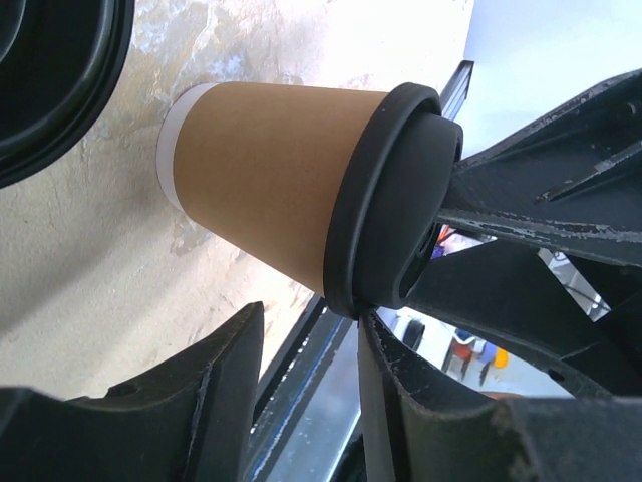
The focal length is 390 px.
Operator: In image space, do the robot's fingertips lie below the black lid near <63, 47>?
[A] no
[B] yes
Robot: [B] yes
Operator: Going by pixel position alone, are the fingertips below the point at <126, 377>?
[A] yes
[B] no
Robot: [B] no
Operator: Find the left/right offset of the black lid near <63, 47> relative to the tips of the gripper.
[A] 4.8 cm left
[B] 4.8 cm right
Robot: [A] 4.8 cm left
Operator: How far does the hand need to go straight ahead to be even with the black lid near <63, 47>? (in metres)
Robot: 0.005 m
